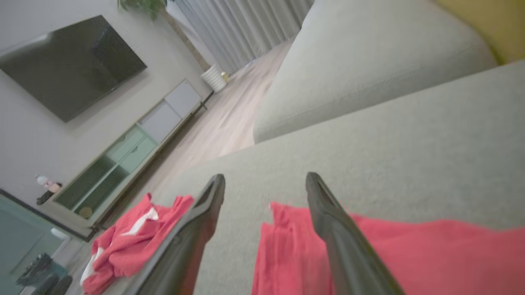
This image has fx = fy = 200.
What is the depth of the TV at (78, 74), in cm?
184.0
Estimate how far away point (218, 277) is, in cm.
23.1
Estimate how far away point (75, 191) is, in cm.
168.9
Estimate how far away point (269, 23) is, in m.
3.266
